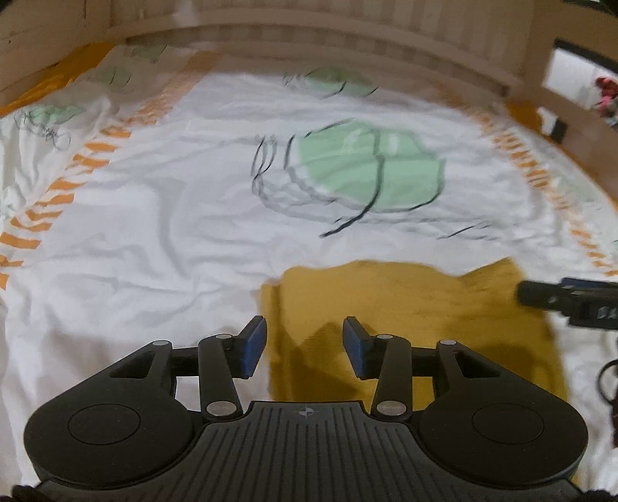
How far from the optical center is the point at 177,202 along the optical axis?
260 millimetres

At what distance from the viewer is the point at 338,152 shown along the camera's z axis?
37.6 cm

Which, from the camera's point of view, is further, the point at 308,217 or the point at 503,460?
the point at 308,217

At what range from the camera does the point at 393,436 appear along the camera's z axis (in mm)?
51

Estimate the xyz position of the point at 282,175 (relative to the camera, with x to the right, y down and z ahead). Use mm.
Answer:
(-26, -99, 330)

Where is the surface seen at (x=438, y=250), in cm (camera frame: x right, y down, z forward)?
(12.8, -0.8, 25.7)

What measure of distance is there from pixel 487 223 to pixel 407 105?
18.50 inches

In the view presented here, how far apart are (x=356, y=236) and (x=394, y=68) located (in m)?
0.946

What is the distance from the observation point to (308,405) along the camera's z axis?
0.063m

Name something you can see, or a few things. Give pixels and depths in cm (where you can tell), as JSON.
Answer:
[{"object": "wooden slatted bed rail", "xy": [309, 43], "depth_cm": 83.3}, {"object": "dark cable", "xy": [599, 387]}, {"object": "mustard-yellow garment", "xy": [417, 309], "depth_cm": 17.3}, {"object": "white bedsheet", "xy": [135, 239], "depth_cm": 21.9}]

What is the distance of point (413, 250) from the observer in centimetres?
25.6

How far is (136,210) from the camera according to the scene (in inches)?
9.55

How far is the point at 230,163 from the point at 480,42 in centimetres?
121.4

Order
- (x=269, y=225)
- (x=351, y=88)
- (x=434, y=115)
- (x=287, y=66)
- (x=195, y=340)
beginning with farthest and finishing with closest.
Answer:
1. (x=287, y=66)
2. (x=351, y=88)
3. (x=434, y=115)
4. (x=269, y=225)
5. (x=195, y=340)

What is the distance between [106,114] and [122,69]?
11.35 inches

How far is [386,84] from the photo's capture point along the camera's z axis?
733mm

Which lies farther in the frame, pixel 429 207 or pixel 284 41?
pixel 284 41

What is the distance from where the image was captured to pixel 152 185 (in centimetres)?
26.8
